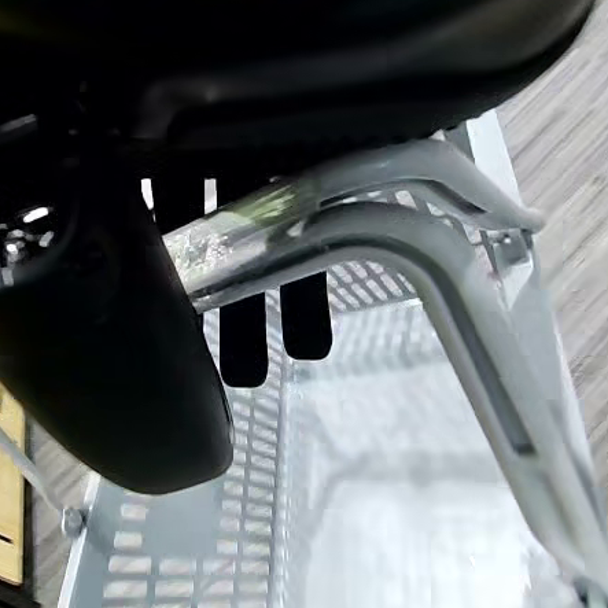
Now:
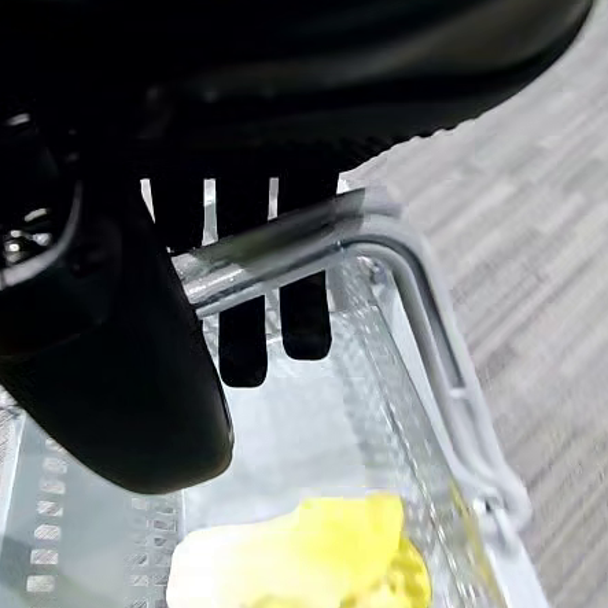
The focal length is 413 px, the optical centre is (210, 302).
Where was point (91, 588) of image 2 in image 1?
out of view
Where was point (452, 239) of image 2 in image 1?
[596, 262]
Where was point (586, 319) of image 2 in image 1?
out of view
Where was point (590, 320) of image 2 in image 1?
out of view
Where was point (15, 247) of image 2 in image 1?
on the gripper
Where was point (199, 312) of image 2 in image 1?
on the gripper
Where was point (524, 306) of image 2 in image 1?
out of view
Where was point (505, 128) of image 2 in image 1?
out of view
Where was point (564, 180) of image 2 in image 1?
out of view
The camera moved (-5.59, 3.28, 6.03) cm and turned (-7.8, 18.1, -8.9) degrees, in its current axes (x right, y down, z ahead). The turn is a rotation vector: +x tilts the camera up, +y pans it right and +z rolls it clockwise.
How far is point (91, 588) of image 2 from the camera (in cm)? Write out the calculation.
Match in image 1: out of view, so can't triangulate
Depth by eye ≈ 25.8 cm
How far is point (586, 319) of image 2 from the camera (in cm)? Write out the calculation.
Match in image 1: out of view, so can't triangulate
Depth by eye ≈ 66.9 cm
